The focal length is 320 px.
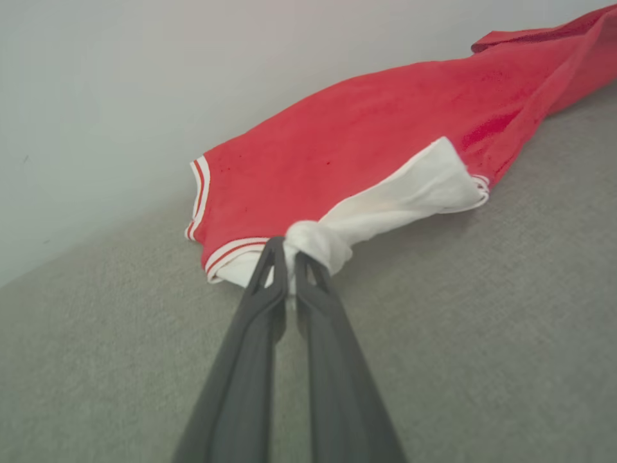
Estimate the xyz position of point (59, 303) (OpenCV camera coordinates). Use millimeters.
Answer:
(-204, 59, 252)

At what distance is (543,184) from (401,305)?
12.8 cm

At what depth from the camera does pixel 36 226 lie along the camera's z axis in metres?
0.405

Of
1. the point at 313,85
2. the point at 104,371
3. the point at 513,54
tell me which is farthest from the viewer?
the point at 313,85

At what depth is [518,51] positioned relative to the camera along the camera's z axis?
0.876ft

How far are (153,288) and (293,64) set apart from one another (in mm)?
318

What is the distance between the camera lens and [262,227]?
22.5 centimetres

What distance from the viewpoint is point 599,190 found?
18.9cm

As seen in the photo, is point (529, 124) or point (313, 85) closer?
point (529, 124)

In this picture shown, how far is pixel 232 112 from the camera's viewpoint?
0.411 meters

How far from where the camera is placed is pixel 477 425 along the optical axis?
0.131 metres

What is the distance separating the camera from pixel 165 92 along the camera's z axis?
37.1 cm

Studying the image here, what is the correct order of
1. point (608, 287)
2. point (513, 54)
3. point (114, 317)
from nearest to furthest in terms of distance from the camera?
point (608, 287) < point (114, 317) < point (513, 54)

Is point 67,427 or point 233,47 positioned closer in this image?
point 67,427

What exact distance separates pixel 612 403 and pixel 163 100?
45.5 centimetres

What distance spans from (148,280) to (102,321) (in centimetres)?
4.1

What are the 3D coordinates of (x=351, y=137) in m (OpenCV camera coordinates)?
(0.038, -0.084, 0.279)

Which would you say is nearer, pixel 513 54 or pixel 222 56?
pixel 513 54

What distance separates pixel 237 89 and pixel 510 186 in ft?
1.079

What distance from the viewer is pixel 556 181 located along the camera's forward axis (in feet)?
0.660

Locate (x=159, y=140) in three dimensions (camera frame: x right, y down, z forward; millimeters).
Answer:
(-195, -119, 405)

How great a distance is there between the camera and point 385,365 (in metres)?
0.155

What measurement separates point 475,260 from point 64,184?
1.563 ft
